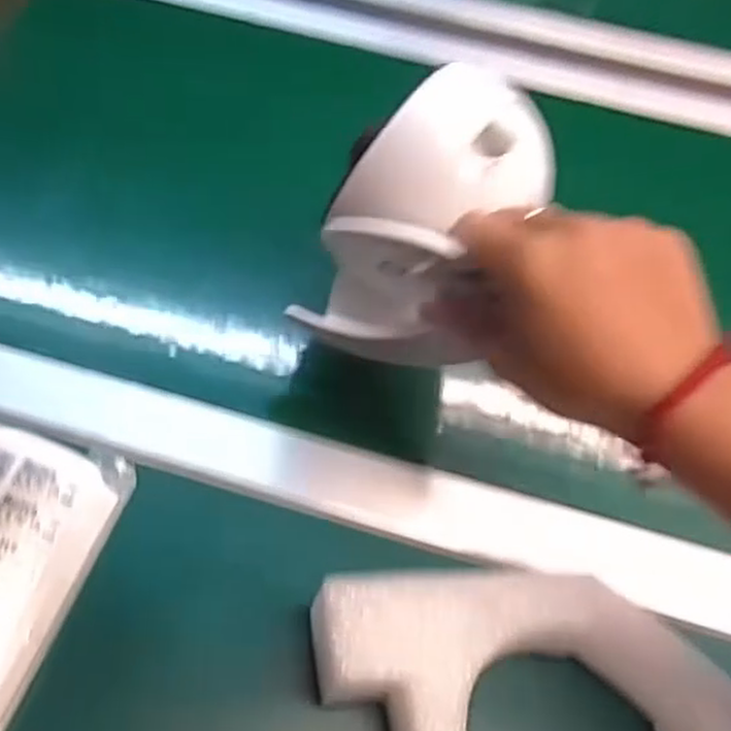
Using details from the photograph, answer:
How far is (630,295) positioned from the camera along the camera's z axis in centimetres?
30.9

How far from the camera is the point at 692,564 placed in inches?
16.17

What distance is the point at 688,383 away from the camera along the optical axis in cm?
30.3

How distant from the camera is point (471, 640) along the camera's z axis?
0.326 m

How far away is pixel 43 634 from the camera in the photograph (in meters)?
0.319

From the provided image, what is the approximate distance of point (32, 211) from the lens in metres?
0.679

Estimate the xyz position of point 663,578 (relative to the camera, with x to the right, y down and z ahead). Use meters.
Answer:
(0.143, 0.106, 0.411)

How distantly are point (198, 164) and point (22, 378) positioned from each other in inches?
16.37

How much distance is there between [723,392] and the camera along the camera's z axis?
301 millimetres

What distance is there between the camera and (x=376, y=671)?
313 mm

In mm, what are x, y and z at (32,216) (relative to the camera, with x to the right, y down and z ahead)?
(-306, -137, 680)

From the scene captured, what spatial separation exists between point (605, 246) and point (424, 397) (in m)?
0.200

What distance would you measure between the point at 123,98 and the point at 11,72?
10.5 centimetres

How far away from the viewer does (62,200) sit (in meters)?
0.699

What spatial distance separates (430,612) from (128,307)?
1.692ft

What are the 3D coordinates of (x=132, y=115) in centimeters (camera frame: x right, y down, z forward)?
(-22.8, -24.0, 73.4)
